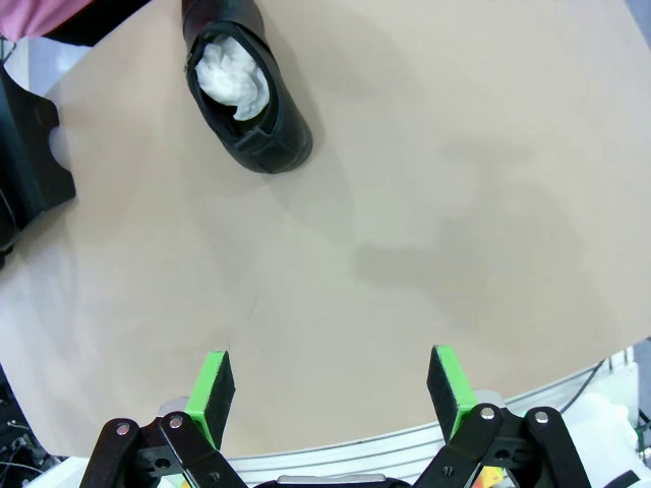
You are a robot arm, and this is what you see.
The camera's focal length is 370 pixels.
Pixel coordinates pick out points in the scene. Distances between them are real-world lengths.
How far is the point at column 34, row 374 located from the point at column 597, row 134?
92.0 cm
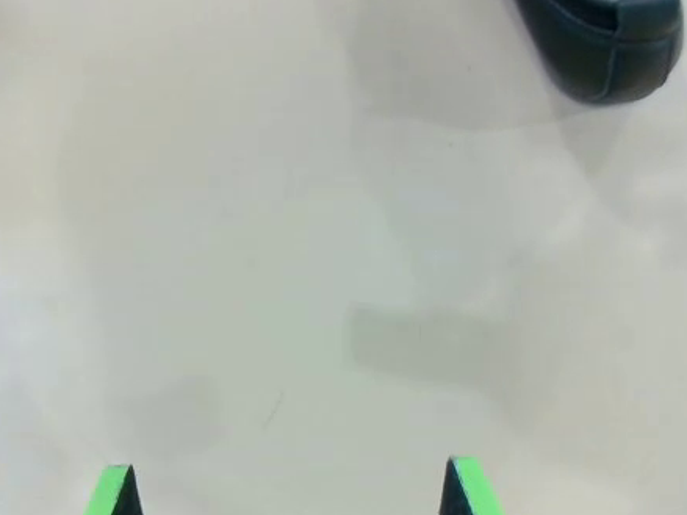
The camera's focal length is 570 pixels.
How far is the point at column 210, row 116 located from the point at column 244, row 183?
4.4 cm
